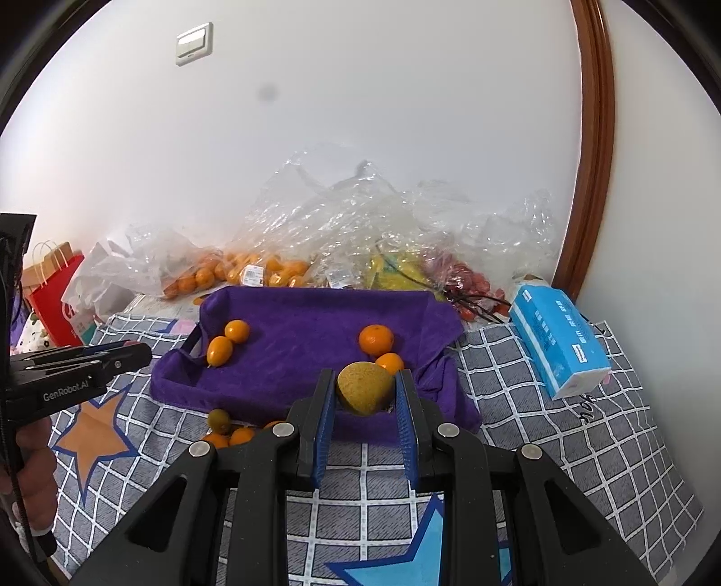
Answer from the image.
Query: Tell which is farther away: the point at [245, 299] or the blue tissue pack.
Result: the point at [245, 299]
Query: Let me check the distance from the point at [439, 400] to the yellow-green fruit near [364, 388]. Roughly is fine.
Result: 18 centimeters
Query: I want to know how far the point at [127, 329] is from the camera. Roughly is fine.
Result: 36 centimeters
